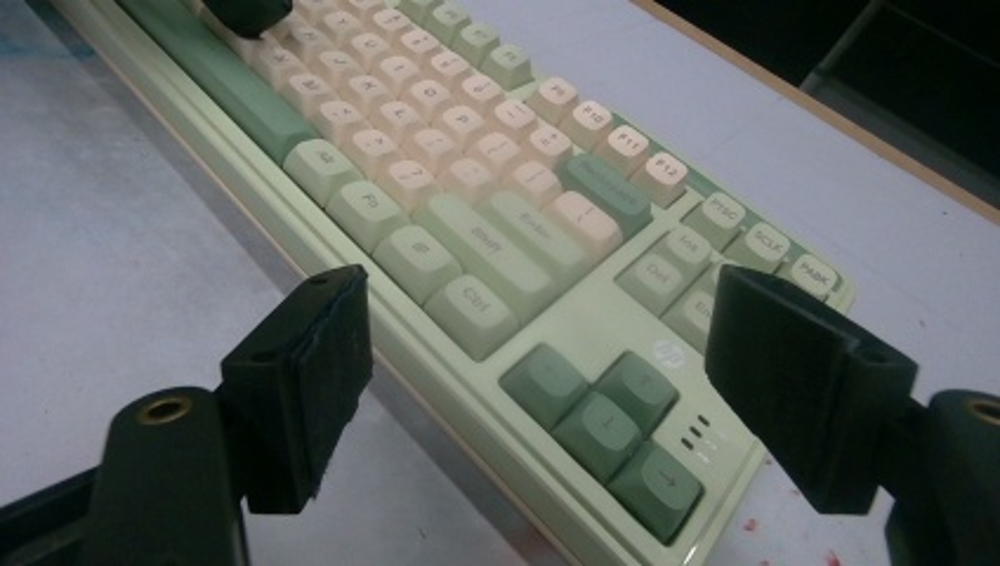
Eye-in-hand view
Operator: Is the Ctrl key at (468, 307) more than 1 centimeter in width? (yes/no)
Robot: Yes
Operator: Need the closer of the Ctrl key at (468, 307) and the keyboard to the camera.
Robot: The Ctrl key
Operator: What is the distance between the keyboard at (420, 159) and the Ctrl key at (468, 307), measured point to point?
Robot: About 6.6 centimeters
